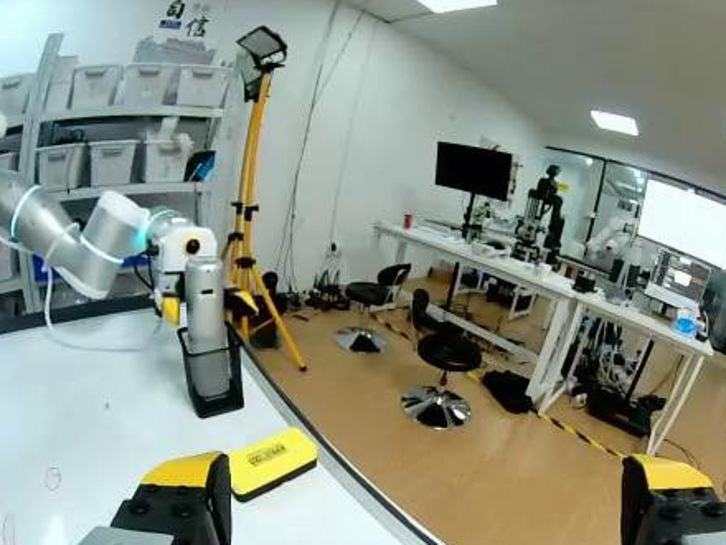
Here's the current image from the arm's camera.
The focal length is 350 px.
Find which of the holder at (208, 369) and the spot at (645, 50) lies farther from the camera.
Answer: The spot at (645, 50)
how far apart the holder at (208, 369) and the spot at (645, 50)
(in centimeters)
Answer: 323.2 cm
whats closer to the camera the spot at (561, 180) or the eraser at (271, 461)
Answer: The eraser at (271, 461)
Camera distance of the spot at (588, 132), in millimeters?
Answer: 4201 mm
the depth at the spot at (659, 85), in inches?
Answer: 77.6 in
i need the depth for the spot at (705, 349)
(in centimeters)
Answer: 97.6 cm
